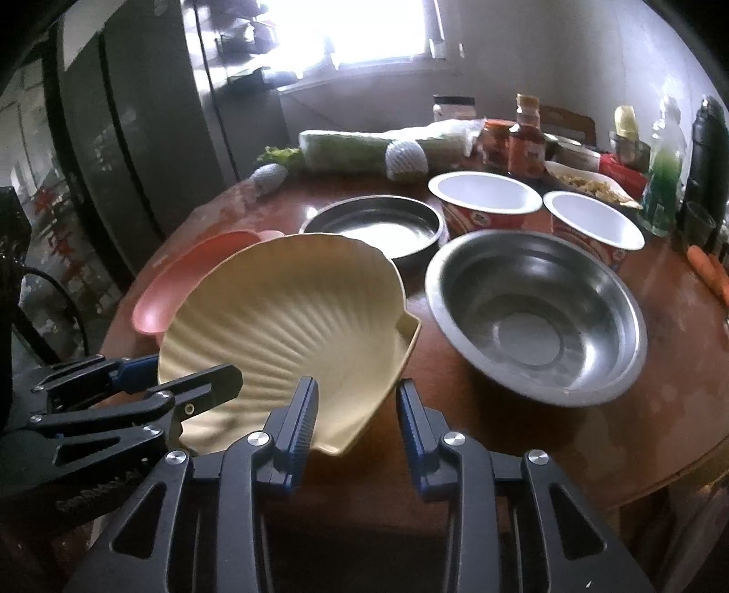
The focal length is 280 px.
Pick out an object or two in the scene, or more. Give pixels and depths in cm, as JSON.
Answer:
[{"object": "deep steel bowl", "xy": [538, 315], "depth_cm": 17.7}]

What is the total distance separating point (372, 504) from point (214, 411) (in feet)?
0.308

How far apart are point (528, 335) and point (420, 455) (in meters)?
0.137

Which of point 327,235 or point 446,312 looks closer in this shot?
point 446,312

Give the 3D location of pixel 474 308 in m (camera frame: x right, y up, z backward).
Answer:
(0.079, 0.002, -0.183)

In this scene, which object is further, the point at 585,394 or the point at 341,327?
the point at 341,327

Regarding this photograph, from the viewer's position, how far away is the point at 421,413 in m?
0.095

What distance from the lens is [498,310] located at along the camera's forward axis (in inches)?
7.25

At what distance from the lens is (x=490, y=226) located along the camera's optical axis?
20.8cm

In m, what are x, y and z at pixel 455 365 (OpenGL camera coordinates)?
(0.059, -0.033, -0.164)

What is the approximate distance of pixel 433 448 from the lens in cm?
7.6

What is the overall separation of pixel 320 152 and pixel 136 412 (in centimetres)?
47.3

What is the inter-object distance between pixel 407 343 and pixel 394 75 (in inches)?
57.12

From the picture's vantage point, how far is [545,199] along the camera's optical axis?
20.4cm

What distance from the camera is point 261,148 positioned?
1.022 metres

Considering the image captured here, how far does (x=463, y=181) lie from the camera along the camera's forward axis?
0.264m

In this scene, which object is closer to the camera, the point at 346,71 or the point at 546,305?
the point at 546,305

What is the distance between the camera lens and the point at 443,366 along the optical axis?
0.166 meters
